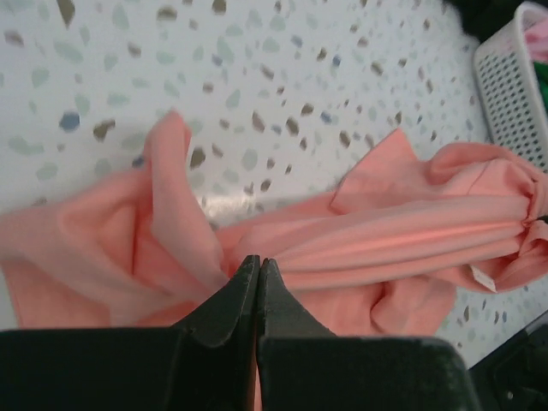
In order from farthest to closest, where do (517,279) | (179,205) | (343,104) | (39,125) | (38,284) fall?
(343,104) > (517,279) > (39,125) > (38,284) > (179,205)

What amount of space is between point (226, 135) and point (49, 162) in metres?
0.138

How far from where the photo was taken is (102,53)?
0.849ft

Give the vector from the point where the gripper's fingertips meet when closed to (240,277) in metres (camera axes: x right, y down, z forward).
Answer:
(-0.005, -0.001, -0.035)

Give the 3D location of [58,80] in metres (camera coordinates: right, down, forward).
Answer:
(-0.160, -0.092, 0.239)

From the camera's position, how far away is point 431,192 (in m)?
0.311

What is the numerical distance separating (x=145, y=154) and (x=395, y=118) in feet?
1.064

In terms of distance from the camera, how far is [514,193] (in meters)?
0.314

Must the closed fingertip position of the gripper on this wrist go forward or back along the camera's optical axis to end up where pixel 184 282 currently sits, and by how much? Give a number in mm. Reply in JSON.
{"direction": "forward", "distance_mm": 66}

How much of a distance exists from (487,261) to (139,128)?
0.324 metres

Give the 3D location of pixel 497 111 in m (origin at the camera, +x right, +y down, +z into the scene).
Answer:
(0.355, -0.157, 0.536)

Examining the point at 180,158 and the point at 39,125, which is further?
the point at 39,125

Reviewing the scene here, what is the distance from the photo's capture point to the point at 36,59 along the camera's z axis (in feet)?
0.770

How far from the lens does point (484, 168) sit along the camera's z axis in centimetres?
31.7

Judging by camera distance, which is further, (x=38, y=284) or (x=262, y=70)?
(x=262, y=70)

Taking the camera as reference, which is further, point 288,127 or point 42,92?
point 288,127

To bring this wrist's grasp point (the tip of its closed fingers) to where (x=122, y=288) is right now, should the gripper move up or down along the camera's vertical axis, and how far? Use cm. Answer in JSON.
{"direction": "down", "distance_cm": 2.7}

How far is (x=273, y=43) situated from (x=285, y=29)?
0.090 ft

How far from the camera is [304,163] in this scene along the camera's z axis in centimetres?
34.3

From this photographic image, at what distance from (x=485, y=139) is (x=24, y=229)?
62.4 centimetres

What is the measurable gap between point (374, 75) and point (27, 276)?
0.418 metres

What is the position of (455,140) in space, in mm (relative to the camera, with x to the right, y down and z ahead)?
(269, -103, 505)

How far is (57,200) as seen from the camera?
0.226 meters

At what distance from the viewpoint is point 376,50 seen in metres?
0.443

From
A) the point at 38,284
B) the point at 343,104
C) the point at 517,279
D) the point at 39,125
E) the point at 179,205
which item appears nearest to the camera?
the point at 179,205

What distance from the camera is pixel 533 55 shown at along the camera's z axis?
546 mm

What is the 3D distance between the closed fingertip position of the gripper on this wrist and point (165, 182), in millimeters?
81
